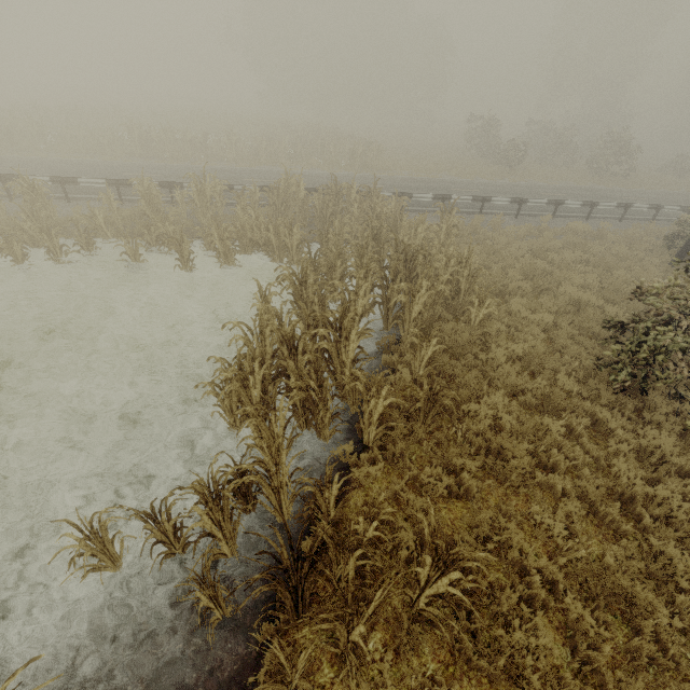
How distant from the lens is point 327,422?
5738 millimetres

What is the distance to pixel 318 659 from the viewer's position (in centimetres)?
374

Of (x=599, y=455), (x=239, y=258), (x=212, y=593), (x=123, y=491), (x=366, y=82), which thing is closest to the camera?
(x=212, y=593)

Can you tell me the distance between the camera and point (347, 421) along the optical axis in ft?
21.2

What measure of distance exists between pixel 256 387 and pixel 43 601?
357 cm

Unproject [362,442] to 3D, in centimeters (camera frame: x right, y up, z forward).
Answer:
(31, -172, 607)

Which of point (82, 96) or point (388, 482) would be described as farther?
point (82, 96)

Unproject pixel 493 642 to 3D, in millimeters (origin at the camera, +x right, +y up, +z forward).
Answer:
(1709, -3424, 3977)

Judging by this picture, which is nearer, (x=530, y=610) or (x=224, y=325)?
(x=530, y=610)

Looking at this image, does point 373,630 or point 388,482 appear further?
point 388,482

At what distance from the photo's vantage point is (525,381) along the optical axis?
7281 mm

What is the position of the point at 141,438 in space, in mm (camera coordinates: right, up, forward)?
(-3652, -1676, 6199)

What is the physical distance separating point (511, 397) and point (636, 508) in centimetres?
260

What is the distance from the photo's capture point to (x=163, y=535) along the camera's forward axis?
4.17 m

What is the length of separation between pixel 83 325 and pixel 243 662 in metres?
8.80

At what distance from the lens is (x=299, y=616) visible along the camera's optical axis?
3.97m

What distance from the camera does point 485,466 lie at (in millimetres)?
5598

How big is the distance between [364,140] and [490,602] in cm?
2973

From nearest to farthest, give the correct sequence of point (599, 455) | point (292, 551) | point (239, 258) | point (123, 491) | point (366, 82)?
point (292, 551) < point (123, 491) < point (599, 455) < point (239, 258) < point (366, 82)

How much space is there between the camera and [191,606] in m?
4.12

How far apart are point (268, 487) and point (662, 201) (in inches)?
1177
